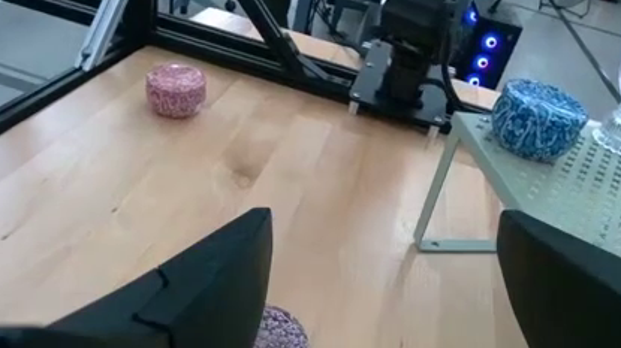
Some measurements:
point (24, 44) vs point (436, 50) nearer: point (436, 50)
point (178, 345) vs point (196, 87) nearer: point (178, 345)
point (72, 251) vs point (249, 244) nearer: point (249, 244)
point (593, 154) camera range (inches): 14.2
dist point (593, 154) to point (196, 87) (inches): 15.2
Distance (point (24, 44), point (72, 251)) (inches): 88.6
